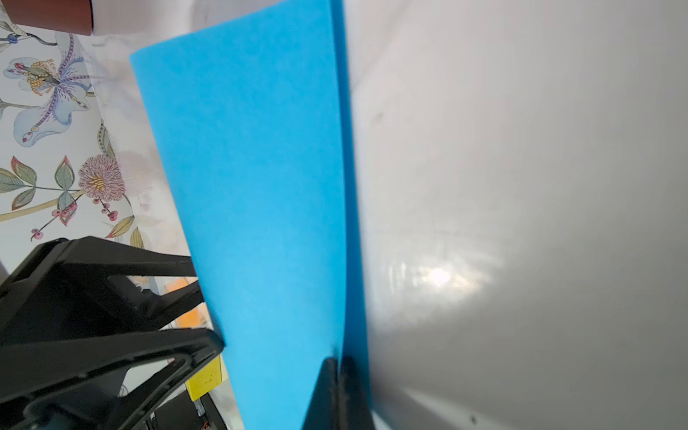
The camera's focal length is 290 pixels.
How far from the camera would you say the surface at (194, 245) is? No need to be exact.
In this image, the depth of the surface at (194, 245) is roughly 5 inches.
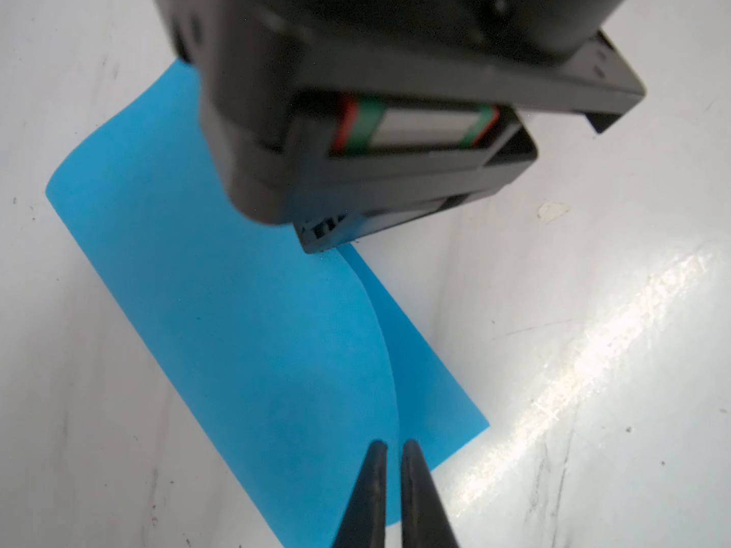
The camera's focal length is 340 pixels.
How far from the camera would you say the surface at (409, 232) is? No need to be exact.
In this image, the depth of the surface at (409, 232) is roughly 5 inches.
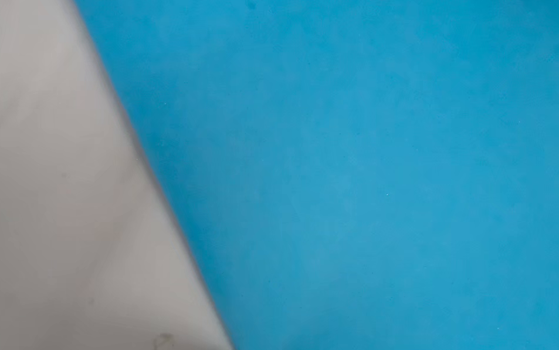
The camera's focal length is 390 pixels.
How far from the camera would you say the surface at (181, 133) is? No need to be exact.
In this image, the depth of the surface at (181, 133) is roughly 3 inches.
